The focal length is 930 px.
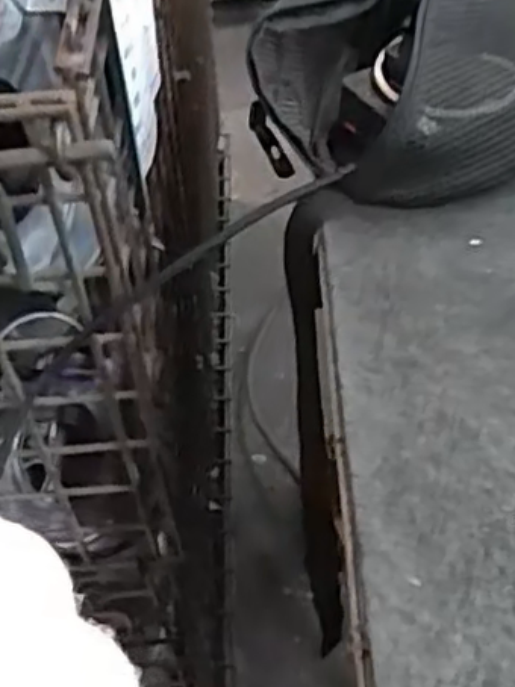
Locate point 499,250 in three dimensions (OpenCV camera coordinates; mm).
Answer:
(121, -47, 459)

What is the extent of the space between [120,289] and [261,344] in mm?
932

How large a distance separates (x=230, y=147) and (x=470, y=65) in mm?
1281

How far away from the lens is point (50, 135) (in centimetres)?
39.0

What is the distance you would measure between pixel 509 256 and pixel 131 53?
0.252m

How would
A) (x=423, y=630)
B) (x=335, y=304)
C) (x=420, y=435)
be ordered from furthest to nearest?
(x=335, y=304) > (x=420, y=435) > (x=423, y=630)

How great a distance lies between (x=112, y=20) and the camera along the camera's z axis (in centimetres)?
52.0

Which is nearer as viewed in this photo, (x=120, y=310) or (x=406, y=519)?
(x=406, y=519)

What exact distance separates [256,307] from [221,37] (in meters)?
1.115

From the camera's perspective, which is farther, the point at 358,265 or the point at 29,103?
the point at 358,265

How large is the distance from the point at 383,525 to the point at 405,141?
0.201m

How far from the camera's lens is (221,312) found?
138.6cm

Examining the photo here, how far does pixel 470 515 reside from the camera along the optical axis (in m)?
0.362

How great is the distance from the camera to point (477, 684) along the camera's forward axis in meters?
0.320

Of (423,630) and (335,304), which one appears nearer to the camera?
(423,630)

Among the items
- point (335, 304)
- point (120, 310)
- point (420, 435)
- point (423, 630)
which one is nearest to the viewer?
point (423, 630)

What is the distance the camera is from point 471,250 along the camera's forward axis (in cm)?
45.9

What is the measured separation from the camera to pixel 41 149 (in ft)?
1.295

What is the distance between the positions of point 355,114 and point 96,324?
179 mm

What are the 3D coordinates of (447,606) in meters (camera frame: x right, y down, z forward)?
(0.070, 0.097, 0.339)

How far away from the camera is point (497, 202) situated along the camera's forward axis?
47.5 cm

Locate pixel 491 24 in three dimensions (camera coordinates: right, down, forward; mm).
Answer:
(131, -179, 513)

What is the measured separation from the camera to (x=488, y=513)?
0.362m
